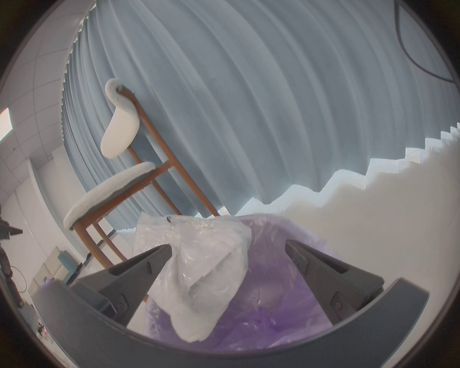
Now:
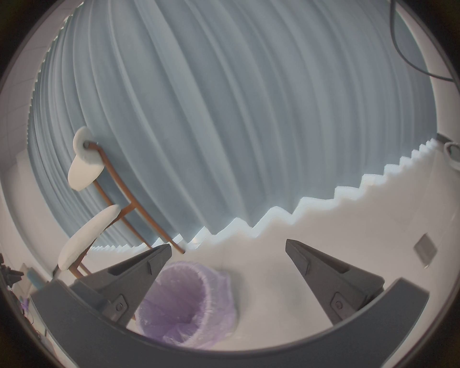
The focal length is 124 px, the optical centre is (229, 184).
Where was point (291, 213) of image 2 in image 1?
[364, 175]
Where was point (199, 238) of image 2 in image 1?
[247, 209]
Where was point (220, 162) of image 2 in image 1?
[281, 101]
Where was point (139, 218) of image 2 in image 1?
[177, 188]
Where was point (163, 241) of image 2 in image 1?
[203, 214]
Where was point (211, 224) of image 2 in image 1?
[265, 190]
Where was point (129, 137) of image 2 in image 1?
[170, 88]
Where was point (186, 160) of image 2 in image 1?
[239, 101]
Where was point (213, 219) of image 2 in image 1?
[269, 182]
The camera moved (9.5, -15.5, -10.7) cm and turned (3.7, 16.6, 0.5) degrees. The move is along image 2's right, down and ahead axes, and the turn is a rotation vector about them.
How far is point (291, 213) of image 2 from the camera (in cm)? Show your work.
In image 1: (364, 175)
Lens distortion: too large to triangulate
Depth ≈ 57.0 cm
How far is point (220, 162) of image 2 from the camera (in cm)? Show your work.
In image 1: (281, 101)
Lens distortion: too large to triangulate
Depth ≈ 49.2 cm
